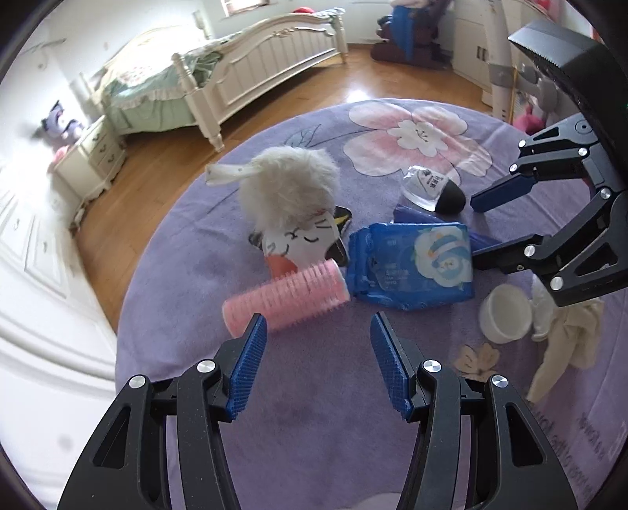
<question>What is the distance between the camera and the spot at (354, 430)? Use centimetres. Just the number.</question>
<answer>11.0</answer>
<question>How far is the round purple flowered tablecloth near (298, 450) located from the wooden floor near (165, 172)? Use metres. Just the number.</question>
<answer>1.748</answer>
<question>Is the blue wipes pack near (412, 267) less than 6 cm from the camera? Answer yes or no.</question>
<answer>no</answer>
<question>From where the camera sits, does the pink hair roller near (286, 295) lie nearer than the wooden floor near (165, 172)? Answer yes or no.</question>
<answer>yes</answer>
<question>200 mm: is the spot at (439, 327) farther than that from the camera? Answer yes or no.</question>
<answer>no</answer>
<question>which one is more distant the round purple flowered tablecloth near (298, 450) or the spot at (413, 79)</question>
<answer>spot at (413, 79)</answer>
